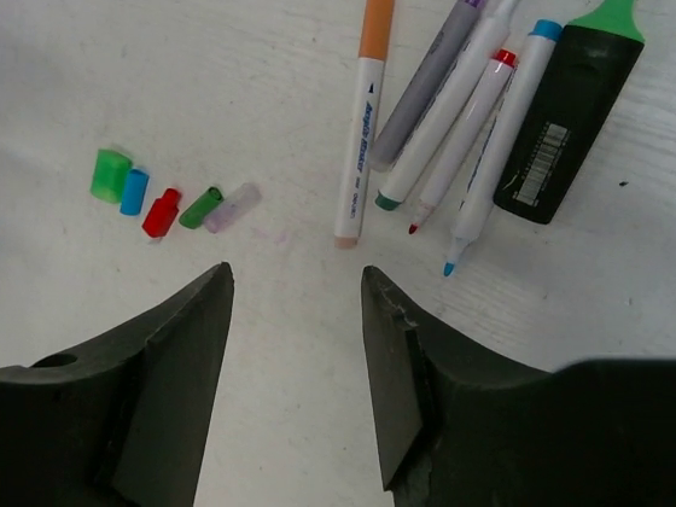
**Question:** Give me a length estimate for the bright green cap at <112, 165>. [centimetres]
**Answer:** 3.5 cm

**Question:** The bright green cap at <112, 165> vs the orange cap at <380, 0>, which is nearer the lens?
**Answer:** the orange cap

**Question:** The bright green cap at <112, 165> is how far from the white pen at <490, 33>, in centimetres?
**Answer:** 24.5 cm

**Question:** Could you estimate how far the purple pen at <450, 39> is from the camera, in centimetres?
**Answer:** 20.1 cm

